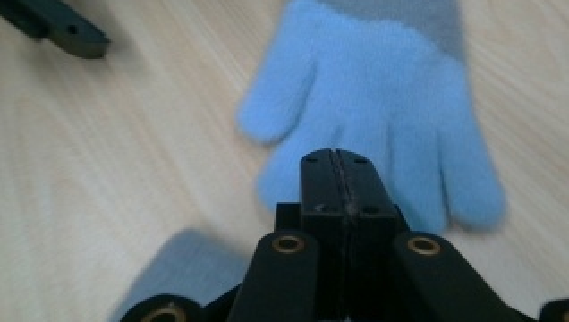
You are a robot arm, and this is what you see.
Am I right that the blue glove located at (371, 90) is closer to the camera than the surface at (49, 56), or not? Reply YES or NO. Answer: YES
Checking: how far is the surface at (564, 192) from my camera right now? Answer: approximately 120 mm
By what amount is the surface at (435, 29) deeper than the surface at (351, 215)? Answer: approximately 59 mm
